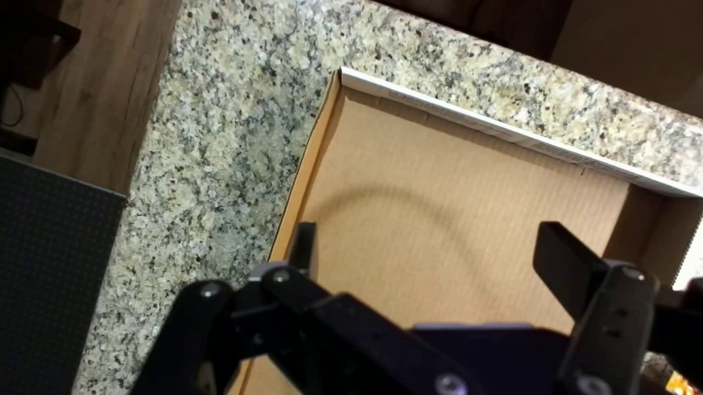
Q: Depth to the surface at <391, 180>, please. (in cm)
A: I'd estimate 36.5 cm.
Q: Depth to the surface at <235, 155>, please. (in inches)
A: That's 14.6 in.
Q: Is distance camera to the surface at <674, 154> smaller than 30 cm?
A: No.
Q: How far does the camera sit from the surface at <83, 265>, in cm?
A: That's 115.0 cm.
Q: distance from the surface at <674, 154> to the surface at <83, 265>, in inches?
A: Roughly 52.8 in in a straight line.
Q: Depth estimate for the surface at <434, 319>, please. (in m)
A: Roughly 0.380 m.
